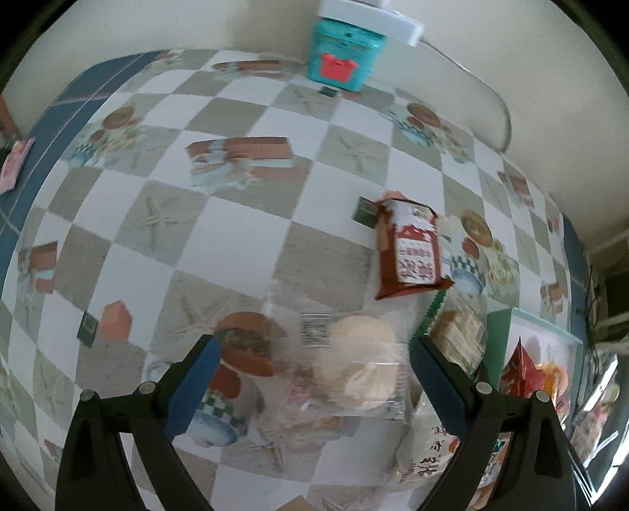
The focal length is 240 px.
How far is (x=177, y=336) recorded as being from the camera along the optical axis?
0.137m

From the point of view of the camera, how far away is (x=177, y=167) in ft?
0.552

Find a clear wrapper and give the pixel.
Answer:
(362, 366)

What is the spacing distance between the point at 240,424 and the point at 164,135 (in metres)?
0.254

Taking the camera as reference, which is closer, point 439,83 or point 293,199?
point 293,199

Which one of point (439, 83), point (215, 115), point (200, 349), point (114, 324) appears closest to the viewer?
point (200, 349)

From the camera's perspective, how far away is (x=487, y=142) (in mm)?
275

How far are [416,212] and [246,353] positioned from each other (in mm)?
156

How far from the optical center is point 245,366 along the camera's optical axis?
0.462 ft

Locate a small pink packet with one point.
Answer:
(14, 165)

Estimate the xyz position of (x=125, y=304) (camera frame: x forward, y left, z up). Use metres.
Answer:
(0.133, 0.134, -0.025)

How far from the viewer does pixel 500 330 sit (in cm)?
16.3

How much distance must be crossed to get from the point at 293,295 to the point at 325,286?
0.076 ft

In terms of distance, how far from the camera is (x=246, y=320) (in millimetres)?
149

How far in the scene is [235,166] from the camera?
0.178 metres

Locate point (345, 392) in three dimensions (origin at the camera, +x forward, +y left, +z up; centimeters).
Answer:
(11.4, -1.7, -6.4)

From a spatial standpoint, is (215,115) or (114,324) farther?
(215,115)

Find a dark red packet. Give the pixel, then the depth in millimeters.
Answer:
(409, 248), 158 millimeters

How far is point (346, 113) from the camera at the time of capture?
223 mm

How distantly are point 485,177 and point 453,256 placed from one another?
160 mm
